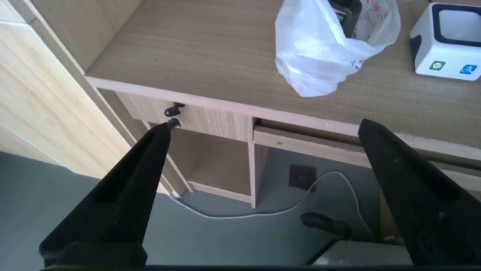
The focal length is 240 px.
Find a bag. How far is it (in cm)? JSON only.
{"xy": [330, 41], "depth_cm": 31.1}
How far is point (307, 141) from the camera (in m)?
0.485
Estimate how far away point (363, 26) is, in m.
0.484
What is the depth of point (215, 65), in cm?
44.8
